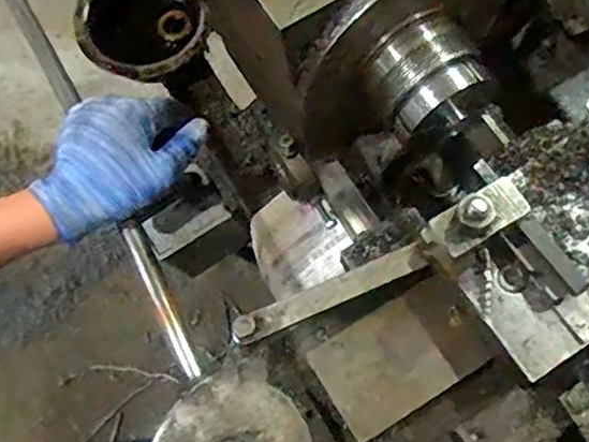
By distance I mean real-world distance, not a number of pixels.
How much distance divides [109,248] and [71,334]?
0.22 meters

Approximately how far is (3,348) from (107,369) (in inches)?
9.13

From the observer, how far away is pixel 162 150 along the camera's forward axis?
0.46m

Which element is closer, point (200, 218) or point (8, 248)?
point (8, 248)

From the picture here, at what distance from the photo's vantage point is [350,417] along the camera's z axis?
1.312ft

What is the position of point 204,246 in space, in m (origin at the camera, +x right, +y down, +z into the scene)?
(-0.097, 0.028, 0.707)

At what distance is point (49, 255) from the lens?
1.33 m

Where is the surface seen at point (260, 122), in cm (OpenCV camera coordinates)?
(-3.3, -9.9, 65.1)

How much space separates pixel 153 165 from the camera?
454 mm

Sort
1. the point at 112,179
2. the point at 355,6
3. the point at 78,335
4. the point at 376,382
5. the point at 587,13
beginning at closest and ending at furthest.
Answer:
1. the point at 355,6
2. the point at 376,382
3. the point at 112,179
4. the point at 587,13
5. the point at 78,335

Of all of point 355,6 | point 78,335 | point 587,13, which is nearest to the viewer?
point 355,6

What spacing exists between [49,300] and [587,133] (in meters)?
1.23

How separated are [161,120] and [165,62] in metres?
0.20

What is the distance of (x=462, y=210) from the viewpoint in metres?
0.34

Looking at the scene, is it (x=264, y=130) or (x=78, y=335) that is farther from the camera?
(x=78, y=335)

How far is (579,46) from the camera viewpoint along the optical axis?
2.094 feet

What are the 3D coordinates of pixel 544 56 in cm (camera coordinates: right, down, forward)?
(26.0, -17.1, 64.6)

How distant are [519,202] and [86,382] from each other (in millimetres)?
1202

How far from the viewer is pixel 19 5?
4.332 ft

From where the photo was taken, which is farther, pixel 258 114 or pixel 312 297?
pixel 258 114

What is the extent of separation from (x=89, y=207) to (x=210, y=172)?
0.24m

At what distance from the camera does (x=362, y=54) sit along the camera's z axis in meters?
0.38

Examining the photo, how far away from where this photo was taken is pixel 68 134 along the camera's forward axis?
455mm
